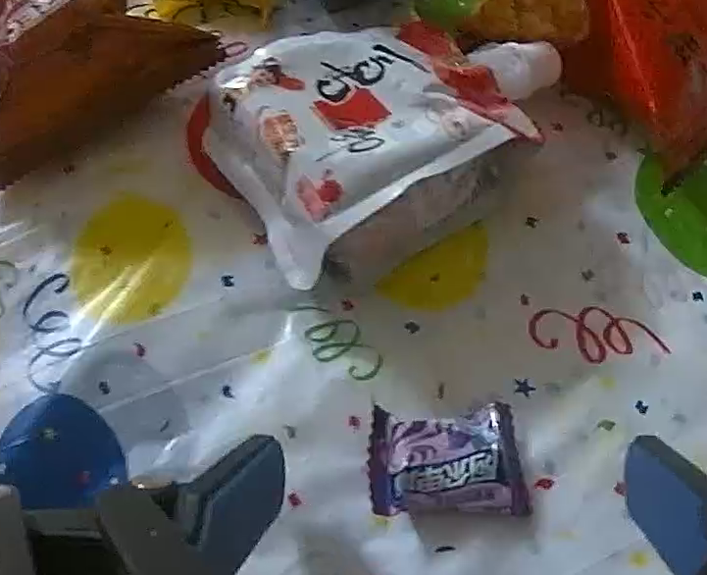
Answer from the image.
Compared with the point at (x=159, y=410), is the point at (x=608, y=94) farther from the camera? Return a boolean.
true
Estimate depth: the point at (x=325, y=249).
approximately 18 centimeters
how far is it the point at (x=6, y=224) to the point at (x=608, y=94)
approximately 20 centimeters
